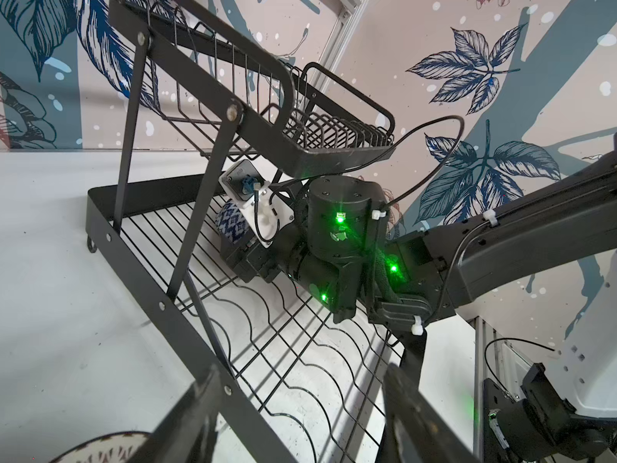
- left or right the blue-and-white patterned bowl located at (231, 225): left
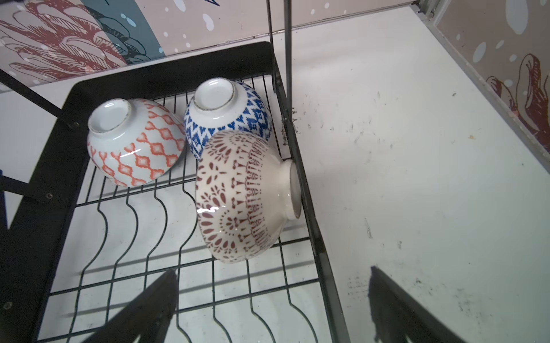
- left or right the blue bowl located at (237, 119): left
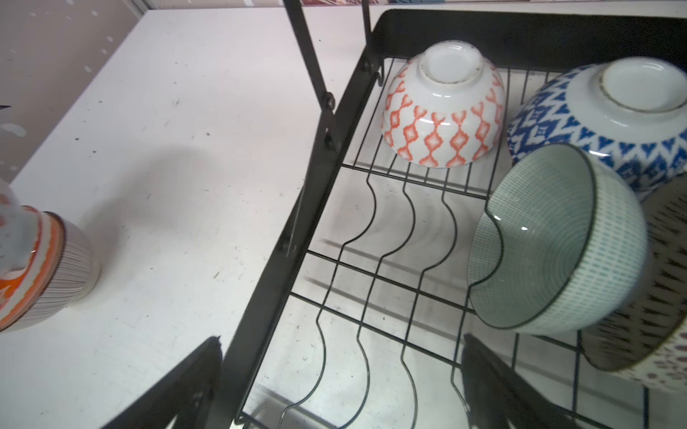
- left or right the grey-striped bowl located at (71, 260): left
